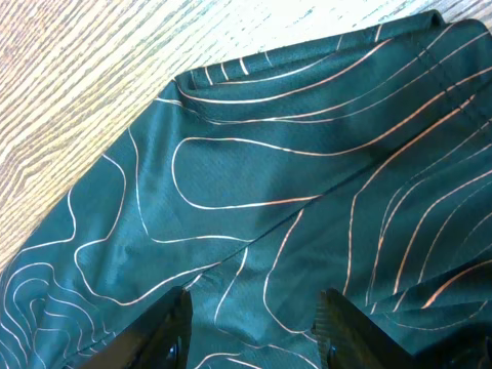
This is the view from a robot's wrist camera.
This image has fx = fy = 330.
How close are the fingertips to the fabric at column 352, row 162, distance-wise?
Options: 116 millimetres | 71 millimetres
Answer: 71 millimetres
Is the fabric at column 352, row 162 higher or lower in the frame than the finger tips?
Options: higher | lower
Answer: higher
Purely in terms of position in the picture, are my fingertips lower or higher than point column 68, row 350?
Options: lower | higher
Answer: higher
